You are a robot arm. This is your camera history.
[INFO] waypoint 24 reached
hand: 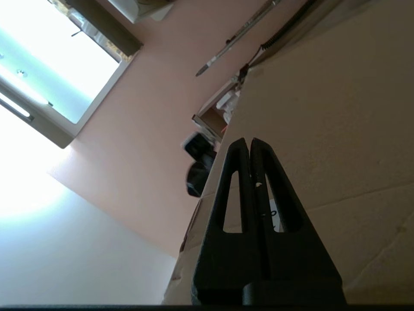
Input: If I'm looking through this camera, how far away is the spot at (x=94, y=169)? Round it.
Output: 1.8 m
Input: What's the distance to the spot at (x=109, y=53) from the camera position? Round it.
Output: 1.4 m
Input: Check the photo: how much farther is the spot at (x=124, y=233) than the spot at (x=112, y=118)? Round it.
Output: 0.5 m
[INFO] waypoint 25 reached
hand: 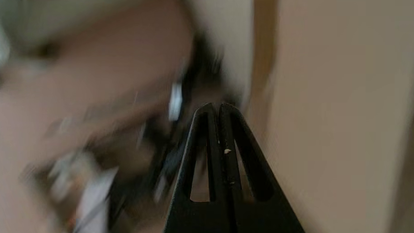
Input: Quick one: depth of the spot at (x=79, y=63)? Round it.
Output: 1.4 m
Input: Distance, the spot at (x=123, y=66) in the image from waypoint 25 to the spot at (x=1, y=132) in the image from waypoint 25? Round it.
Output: 0.7 m
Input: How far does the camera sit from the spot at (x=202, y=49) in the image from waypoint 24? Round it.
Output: 1.3 m
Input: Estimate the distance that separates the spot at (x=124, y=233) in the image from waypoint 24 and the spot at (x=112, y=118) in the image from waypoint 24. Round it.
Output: 0.9 m
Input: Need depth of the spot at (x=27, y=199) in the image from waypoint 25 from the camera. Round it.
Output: 1.4 m
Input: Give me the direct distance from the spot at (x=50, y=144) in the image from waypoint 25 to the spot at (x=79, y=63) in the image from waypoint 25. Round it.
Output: 0.4 m
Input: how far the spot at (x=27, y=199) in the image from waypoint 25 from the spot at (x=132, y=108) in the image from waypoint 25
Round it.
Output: 0.7 m
